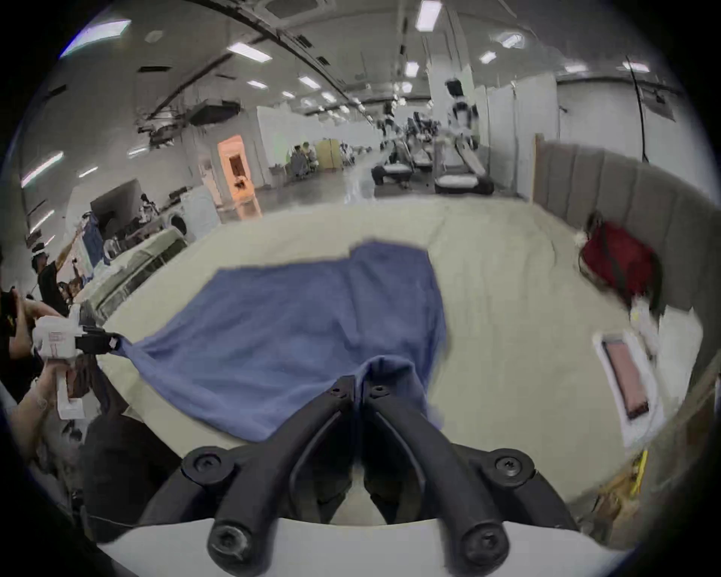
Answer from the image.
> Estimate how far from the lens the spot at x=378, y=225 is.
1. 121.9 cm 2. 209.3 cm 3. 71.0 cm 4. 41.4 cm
3
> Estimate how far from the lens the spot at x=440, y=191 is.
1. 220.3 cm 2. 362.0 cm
1
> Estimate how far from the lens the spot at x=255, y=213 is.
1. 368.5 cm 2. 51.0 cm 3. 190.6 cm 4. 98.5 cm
1
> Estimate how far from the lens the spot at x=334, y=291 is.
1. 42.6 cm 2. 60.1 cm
1
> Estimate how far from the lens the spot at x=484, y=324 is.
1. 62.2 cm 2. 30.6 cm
2
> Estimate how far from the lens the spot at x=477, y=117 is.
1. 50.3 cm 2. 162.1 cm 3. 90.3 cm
2
